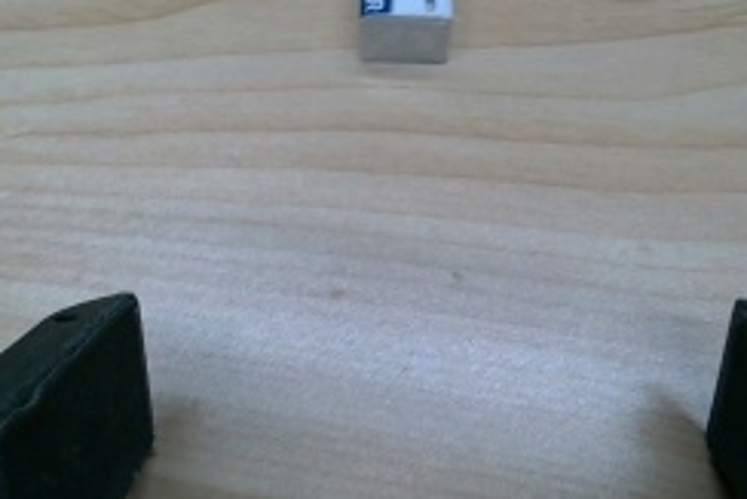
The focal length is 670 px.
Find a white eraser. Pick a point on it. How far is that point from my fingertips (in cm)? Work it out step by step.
Where the fingertips would meet: pixel (425, 347), depth ≈ 11.2 cm
White eraser: pixel (408, 10), depth ≈ 12.3 cm
Forward = object depth − fingertip depth = 12.3 − 11.2 = 1.1 cm
Right of the fingertips ≈ -0.2 cm
Down from the fingertips ≈ -6.2 cm
Distance = √(forward² + right² + down²) = √(1.1² + (-0.2)² + (-6.2)²) = 6.3 cm
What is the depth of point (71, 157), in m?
0.12
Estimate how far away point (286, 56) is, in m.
0.13
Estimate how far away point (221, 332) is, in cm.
10.7
